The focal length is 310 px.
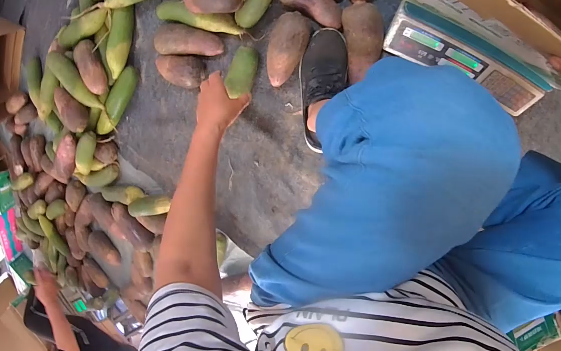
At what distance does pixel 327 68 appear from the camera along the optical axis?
0.543 m

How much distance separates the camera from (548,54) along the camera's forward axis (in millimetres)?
211

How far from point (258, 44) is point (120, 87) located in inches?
14.47

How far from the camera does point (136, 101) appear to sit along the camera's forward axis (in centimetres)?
73.3

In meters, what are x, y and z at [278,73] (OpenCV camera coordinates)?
(-0.007, -0.192, 0.566)

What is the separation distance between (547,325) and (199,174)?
805mm

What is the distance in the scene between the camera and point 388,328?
0.223m

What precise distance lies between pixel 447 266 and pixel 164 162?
0.690 meters

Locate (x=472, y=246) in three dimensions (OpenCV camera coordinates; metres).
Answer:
(0.278, 0.108, 0.382)

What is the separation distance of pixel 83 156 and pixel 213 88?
0.524m

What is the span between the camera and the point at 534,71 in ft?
1.276

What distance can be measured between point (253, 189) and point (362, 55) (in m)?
0.400

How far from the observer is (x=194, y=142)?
430 millimetres

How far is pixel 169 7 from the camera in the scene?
591 mm

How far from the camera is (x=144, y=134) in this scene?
0.760 m

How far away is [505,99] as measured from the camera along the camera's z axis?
1.600ft

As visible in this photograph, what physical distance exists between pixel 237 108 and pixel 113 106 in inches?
16.79

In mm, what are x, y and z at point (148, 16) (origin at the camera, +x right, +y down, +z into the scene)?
(-341, -382, 641)
